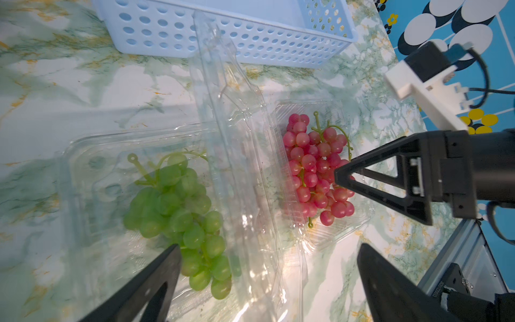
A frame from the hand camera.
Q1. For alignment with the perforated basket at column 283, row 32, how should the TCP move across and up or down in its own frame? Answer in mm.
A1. Move 22 millimetres right and 110 millimetres up.

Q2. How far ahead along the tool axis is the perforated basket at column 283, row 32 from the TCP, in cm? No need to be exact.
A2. 21 centimetres along the approach axis.

